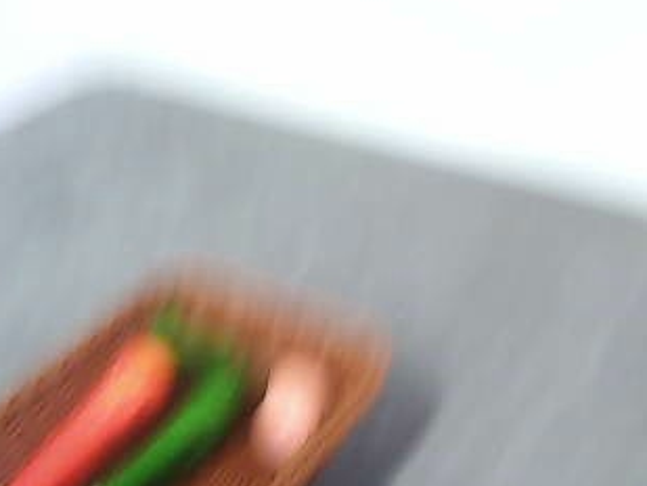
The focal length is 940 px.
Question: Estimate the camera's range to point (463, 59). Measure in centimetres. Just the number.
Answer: 78.2

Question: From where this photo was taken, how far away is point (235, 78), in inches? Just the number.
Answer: 37.4

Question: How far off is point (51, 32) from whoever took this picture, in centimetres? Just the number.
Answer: 107.2

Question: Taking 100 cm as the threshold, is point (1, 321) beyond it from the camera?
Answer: no

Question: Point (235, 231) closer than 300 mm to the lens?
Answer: no

